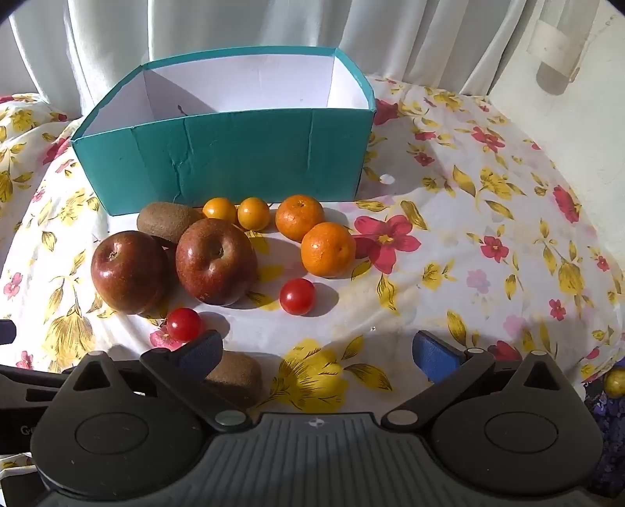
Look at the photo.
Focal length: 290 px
Is the point at (379,83) at less than 31 cm from the camera? -> nope
Which one is closer up, the point at (111,351) or the point at (533,189)? -> the point at (111,351)
What's the depth to the point at (251,369)? -> 18.2 cm
For this image, is the camera closer to the point at (467,60) or not, when compared with the point at (194,48)? -> nope
